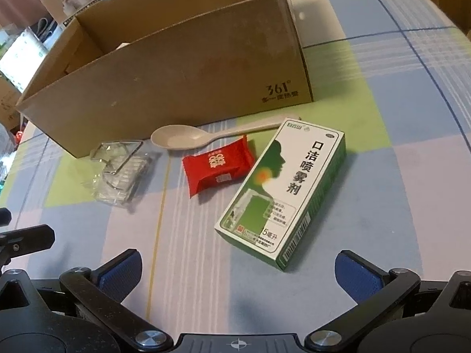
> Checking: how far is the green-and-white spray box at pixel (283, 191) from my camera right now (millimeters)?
Around 214mm.
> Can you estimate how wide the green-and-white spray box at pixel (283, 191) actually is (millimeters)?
Around 59mm.
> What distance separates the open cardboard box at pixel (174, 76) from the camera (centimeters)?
Around 26.0cm.
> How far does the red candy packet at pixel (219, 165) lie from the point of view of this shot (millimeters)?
Around 259mm.
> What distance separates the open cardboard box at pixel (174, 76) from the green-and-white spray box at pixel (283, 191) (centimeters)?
Around 14.5cm.
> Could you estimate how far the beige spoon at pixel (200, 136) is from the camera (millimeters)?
Around 312mm.
